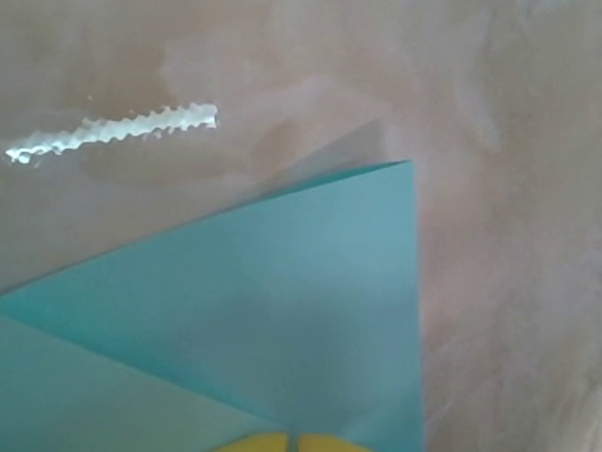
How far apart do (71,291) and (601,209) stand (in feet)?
0.433

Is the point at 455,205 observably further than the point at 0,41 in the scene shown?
Yes

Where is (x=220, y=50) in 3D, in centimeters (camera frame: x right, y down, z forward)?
(-1.0, -2.2, 7.8)

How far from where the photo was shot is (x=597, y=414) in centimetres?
17.4

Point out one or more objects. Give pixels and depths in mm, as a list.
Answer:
- paper [265,309]: 89 mm

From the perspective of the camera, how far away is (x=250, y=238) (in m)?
0.085

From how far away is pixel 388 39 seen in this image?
0.098 meters

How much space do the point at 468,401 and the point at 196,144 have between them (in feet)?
0.271

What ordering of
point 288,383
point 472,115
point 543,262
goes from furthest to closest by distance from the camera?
point 543,262 > point 472,115 > point 288,383

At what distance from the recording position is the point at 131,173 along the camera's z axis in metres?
0.073

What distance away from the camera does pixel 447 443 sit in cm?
12.6

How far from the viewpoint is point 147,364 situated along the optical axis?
78 mm

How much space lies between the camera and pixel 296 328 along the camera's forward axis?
93mm

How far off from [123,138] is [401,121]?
0.158ft

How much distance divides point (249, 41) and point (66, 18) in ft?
0.077

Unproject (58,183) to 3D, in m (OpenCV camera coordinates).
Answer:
(-0.026, -0.005, 0.068)

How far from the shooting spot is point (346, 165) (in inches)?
3.77

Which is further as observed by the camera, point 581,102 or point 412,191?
point 581,102
